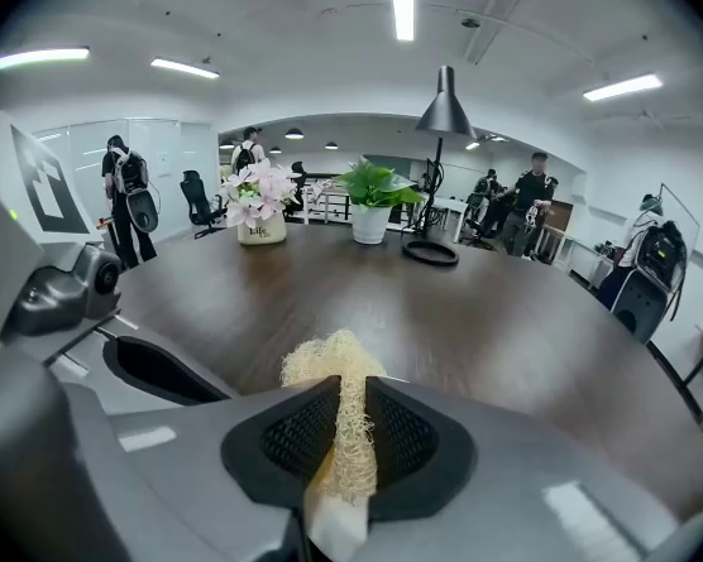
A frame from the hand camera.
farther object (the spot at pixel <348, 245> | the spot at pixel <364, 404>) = spot at pixel <348, 245>
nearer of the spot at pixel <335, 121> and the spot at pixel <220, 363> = spot at pixel <220, 363>
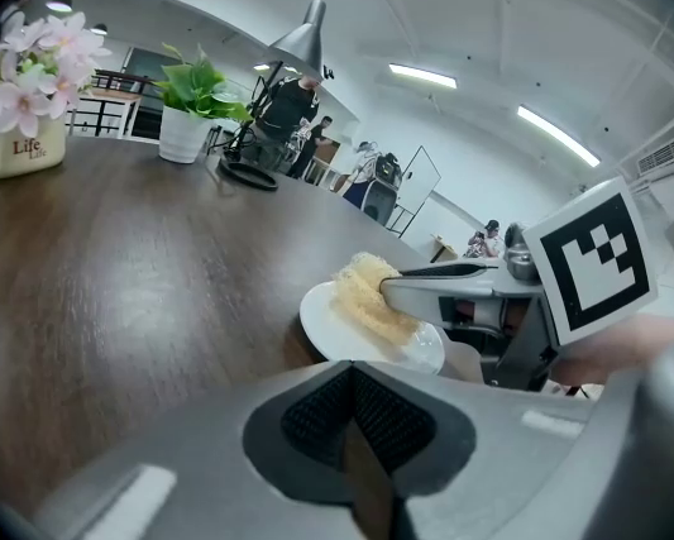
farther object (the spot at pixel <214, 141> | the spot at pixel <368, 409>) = spot at pixel <214, 141>
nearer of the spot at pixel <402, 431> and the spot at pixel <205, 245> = spot at pixel <402, 431>
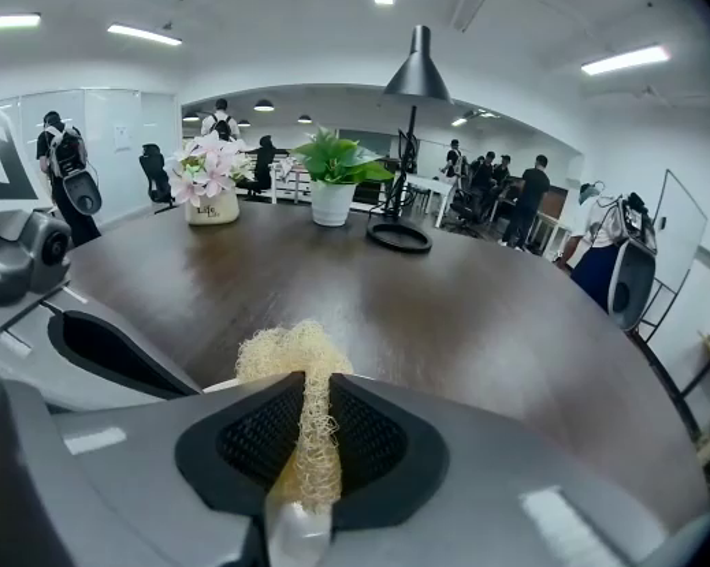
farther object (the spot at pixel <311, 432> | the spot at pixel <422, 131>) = spot at pixel <422, 131>
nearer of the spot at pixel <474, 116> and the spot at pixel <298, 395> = spot at pixel <298, 395>
